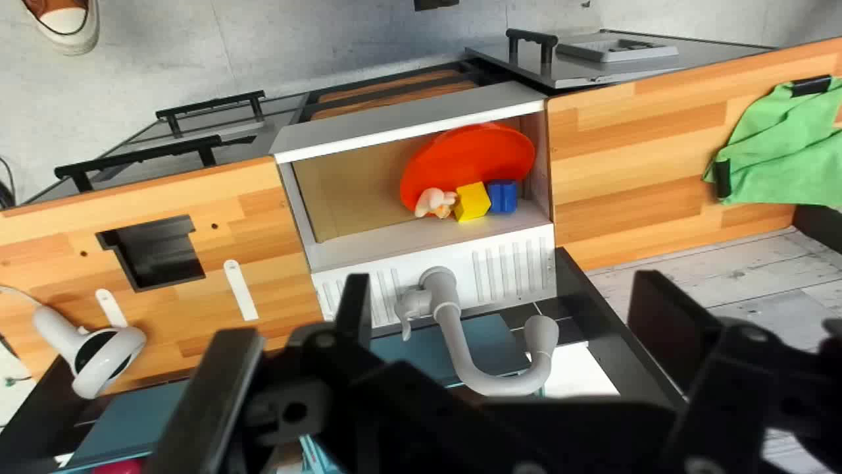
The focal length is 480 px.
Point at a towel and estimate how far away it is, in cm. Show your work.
Position in the image: (783, 155)
Edges: (771, 88), (771, 203)
Apparent span = 203 - 88 = 115 px
True span: about 16.0 cm
Depth = focal length * true span / apparent span = 480 * 16.0 / 115 = 66.8 cm
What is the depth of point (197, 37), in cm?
103.7
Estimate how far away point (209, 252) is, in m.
0.606
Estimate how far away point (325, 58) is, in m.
1.079
